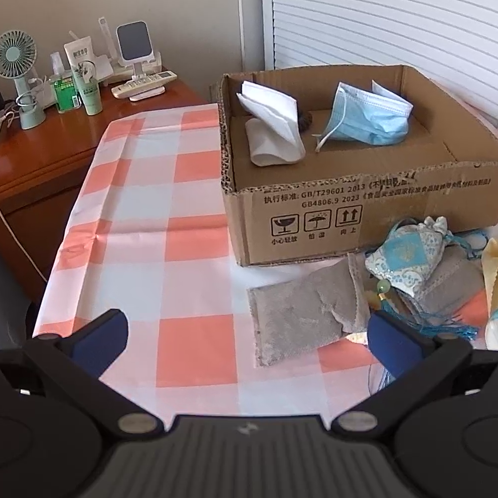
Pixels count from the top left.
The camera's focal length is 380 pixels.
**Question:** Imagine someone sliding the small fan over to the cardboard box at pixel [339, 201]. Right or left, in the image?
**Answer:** right

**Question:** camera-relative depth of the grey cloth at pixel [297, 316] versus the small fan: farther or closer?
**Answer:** closer

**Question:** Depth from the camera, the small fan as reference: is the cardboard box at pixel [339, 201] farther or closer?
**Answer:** closer

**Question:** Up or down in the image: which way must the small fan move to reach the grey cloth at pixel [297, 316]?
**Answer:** down

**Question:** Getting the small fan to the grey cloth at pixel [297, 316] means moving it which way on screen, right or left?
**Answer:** right

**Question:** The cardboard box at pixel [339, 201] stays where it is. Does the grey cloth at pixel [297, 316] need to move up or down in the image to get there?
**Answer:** up

